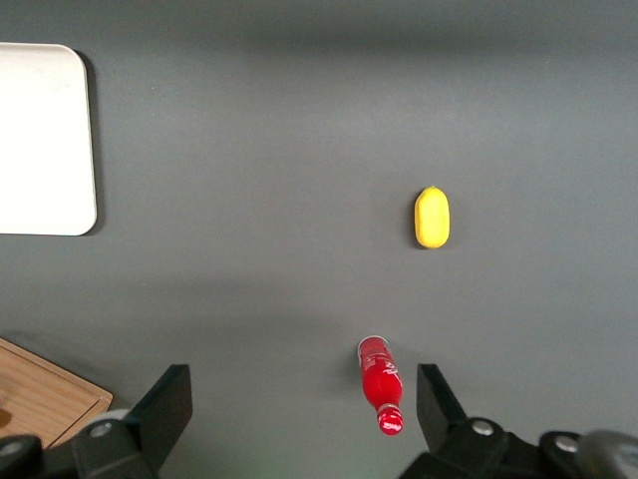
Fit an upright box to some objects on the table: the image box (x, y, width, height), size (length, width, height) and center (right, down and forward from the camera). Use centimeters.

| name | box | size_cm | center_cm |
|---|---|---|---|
| yellow lemon | [415, 186, 35, 62] | [8.5, 4.3, 5.0] | [15.7, -3.2, 55.0] |

